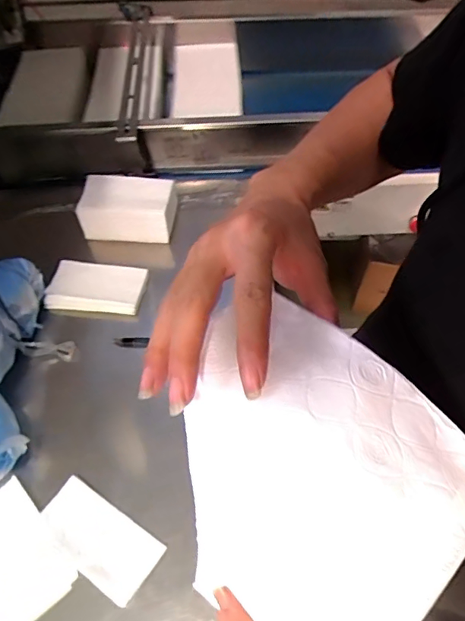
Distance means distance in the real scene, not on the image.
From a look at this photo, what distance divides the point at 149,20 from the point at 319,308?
126.7 cm

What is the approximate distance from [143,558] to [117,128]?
771mm

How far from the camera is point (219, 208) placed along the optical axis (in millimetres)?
947

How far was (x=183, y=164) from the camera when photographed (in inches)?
42.44

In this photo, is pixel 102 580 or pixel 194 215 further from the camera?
pixel 194 215

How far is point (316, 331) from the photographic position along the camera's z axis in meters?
0.266

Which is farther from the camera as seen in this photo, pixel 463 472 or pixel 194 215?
pixel 194 215

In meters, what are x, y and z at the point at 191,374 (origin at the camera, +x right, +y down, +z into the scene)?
(-0.020, 0.032, 0.235)

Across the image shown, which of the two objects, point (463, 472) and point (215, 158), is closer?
point (463, 472)

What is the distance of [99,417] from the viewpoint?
0.684 meters

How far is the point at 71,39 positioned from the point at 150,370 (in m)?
1.205

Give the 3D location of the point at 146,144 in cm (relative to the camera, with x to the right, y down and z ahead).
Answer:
(-18.1, -34.9, 100.1)

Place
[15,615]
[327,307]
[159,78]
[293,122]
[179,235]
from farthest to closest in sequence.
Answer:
[159,78] > [293,122] > [179,235] > [15,615] > [327,307]

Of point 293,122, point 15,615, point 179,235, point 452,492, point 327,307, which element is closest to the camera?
point 452,492

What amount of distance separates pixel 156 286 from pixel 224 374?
2.328 feet

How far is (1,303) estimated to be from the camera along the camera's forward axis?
2.224ft

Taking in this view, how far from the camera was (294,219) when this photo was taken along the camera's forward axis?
0.957ft

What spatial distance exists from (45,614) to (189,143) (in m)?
0.868

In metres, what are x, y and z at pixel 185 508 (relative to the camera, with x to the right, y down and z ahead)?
(-0.060, 0.254, 0.613)

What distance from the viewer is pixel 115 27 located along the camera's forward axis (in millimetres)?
1164

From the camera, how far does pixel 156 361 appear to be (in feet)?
0.822

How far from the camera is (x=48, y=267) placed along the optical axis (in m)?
1.010

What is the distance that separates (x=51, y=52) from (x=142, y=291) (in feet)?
2.654
